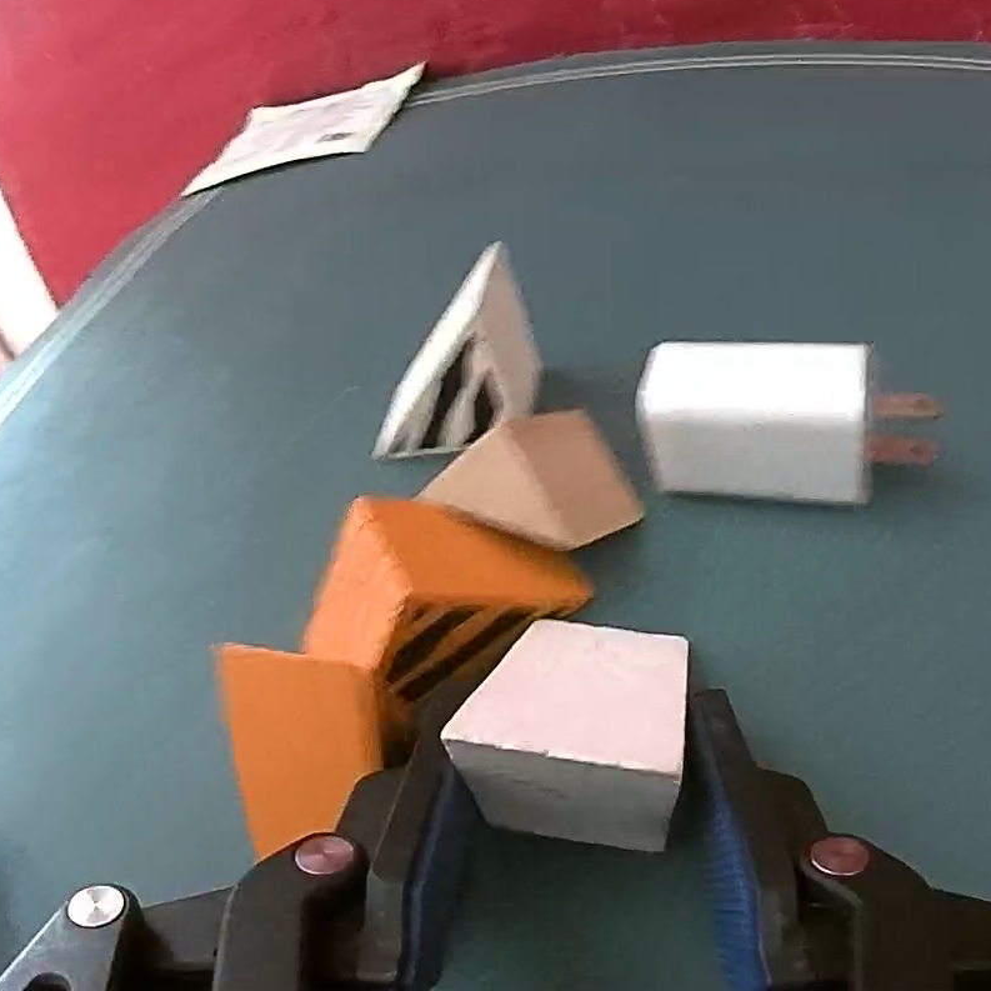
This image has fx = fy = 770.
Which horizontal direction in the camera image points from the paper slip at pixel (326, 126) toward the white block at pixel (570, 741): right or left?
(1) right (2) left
1
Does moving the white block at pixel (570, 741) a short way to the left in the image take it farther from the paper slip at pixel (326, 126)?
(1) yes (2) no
2
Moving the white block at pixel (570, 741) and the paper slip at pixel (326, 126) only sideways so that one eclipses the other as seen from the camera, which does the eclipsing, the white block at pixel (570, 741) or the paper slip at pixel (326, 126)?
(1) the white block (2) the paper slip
1
